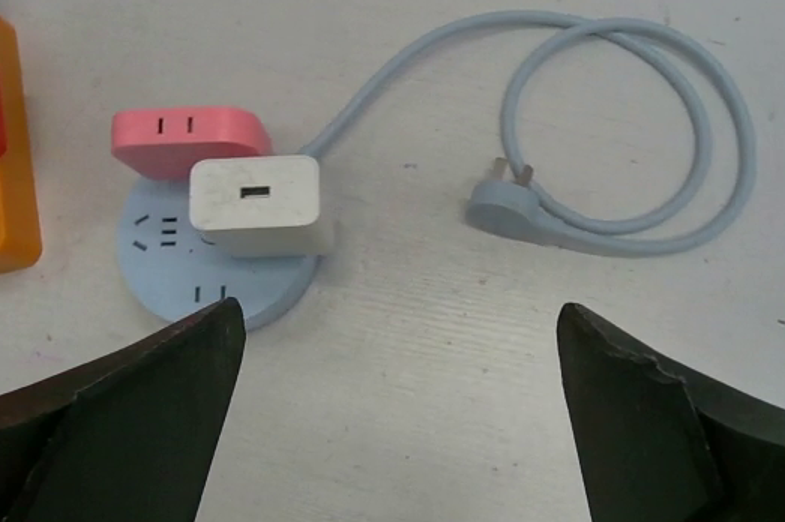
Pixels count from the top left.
Distance from the jaw tips to the pink adapter along the approach axis?
a) 380 mm
b) 111 mm
c) 253 mm
d) 168 mm
b)
I need to line up with the white charger plug. How far sideways?
a) 65 mm right
b) 65 mm left
b)
Along the approach axis, how far is the white charger plug ahead of the jaws?
a) 278 mm
b) 87 mm
c) 189 mm
d) 129 mm
b)
How far laterally do the gripper fingers have to travel to be aligned with the pink adapter?
a) 106 mm right
b) 106 mm left
b)
